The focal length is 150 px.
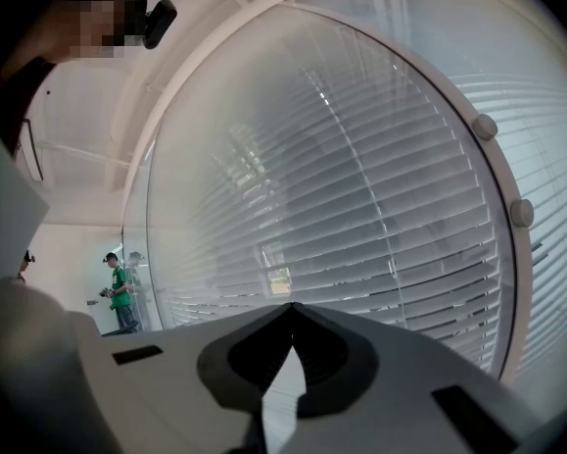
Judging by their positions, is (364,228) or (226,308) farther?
(226,308)

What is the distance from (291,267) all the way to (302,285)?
0.108ft

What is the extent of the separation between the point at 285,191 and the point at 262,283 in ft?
0.536

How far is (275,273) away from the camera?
0.783 feet

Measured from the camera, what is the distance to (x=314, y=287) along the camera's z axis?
20.2 centimetres

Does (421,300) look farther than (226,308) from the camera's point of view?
No

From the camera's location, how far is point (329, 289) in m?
0.191

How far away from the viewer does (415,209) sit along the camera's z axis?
14.2 centimetres

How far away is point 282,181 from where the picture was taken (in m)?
0.246

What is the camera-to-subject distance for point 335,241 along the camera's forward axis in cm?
19.3

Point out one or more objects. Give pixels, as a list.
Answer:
- green shirt [120, 297]

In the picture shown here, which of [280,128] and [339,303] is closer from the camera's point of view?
[339,303]

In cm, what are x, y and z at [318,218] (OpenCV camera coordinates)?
(5.1, -1.3, 20.9)

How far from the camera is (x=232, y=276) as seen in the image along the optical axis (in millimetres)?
292

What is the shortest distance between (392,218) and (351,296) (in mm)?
116

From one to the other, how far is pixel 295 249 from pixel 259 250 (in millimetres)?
72

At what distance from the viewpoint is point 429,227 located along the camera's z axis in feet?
0.433

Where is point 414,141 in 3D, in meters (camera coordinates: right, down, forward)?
(0.176, -0.118, 0.141)
